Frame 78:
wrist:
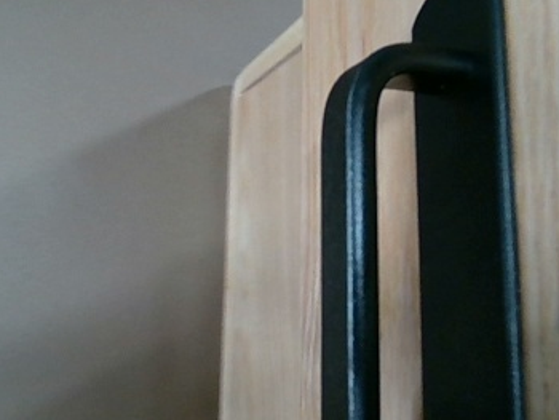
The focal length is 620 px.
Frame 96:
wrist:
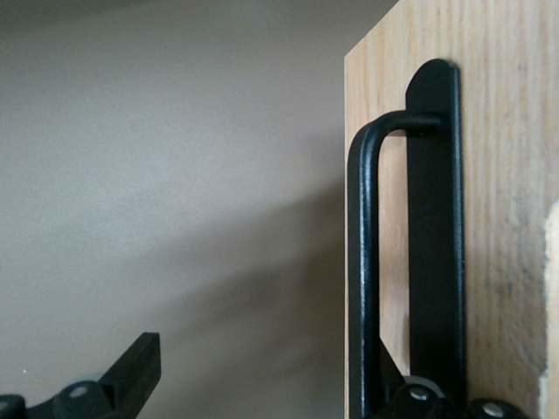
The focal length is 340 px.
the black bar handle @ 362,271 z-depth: 11.3 centimeters.
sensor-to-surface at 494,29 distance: 11.2 centimeters.
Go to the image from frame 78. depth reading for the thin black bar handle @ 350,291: 11.9 centimeters.
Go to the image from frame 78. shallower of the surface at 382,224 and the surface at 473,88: The surface at 473,88.
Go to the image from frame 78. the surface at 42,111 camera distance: 35.0 centimeters.
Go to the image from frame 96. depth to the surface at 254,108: 36.6 centimeters.
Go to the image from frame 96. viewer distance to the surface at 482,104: 11.6 centimeters.
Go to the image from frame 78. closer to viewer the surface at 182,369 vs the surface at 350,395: The surface at 350,395.
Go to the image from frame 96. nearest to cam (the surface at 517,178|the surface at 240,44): The surface at 517,178.
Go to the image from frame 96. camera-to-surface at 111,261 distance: 33.3 centimeters.
